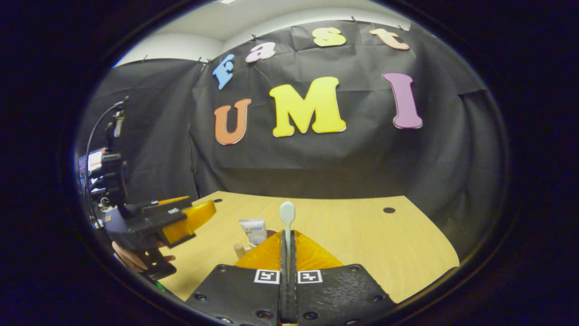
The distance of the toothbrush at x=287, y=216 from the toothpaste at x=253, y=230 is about 147 mm.
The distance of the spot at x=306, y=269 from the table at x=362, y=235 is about 384 mm.
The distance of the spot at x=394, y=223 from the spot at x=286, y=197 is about 542 mm.
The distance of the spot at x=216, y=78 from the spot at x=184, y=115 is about 456 mm.
